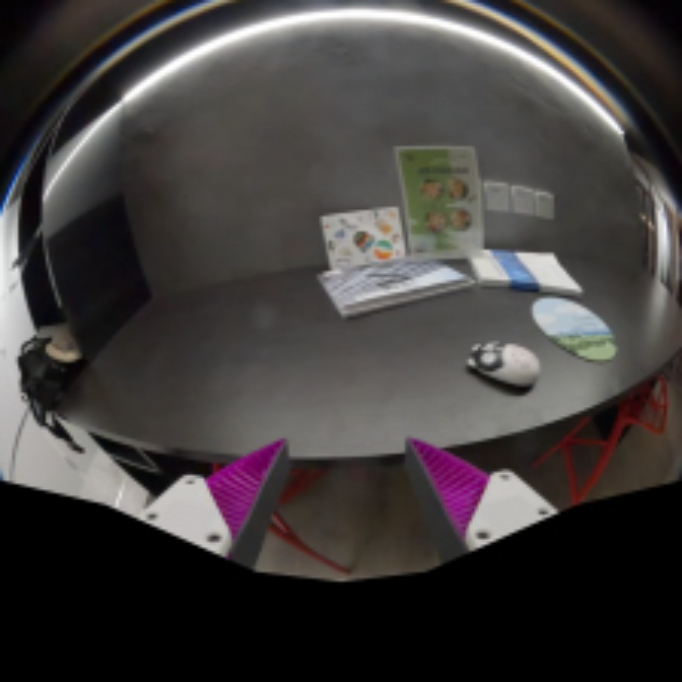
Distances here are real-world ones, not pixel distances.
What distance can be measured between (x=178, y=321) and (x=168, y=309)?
0.149 m

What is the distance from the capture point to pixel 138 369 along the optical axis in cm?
44.6

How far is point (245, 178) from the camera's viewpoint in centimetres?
61.4

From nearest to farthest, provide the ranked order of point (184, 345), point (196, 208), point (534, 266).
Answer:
point (184, 345), point (534, 266), point (196, 208)

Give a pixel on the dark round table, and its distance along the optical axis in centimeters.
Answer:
(275, 360), 41.2 centimeters

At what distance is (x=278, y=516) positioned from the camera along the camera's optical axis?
74.4 cm

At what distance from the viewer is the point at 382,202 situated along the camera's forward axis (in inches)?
25.81

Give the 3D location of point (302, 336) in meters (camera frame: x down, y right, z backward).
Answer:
(-0.007, -0.067, -0.461)

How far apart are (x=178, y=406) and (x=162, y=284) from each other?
0.685 m

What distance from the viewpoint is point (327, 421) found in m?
0.299

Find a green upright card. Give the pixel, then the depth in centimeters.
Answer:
(436, 196), 57.1 centimeters

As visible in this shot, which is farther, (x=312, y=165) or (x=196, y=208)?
(x=196, y=208)

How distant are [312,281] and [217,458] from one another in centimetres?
49.5

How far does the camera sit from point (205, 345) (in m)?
0.483

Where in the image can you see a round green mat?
(576, 330)

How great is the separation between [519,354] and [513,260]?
454mm

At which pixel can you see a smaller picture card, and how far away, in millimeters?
[366,235], 675 millimeters

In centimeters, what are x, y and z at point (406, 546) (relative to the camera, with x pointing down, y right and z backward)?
(90.0, 28.3, -86.8)

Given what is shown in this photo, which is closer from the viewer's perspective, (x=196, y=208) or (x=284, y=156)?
(x=284, y=156)

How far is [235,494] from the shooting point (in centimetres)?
9.2

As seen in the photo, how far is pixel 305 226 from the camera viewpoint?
70.1 cm
